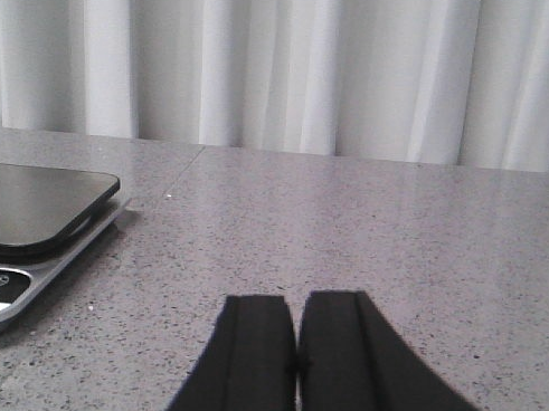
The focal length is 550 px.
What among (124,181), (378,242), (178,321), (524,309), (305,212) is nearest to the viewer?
(178,321)

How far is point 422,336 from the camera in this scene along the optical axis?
0.331 m

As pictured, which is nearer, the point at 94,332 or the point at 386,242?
the point at 94,332

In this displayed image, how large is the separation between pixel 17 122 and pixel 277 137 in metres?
0.344

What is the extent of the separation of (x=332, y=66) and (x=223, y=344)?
0.632m

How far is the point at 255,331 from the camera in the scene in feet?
0.300

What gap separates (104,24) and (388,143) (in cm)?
39.2

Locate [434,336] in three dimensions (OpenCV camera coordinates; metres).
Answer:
(0.096, 0.078, 0.332)

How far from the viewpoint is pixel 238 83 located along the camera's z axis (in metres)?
0.711

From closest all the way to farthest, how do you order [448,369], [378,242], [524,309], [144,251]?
1. [448,369]
2. [524,309]
3. [144,251]
4. [378,242]

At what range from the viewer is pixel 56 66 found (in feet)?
2.414

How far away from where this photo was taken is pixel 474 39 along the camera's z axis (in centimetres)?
65.8

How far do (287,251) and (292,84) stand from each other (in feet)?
1.126

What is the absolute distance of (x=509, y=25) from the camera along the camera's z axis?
65.1cm

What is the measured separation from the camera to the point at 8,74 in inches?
27.95

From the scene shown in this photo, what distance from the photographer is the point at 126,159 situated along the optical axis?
0.639 meters

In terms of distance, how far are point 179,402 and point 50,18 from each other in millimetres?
741

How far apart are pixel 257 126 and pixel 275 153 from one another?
0.056 m

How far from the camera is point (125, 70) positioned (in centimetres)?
69.9

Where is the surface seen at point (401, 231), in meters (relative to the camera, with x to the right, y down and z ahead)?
(0.112, 0.023, 0.484)

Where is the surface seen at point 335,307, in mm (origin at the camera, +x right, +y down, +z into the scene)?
(11, 19, 102)

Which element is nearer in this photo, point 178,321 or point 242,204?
point 178,321

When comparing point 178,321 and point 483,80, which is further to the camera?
point 483,80
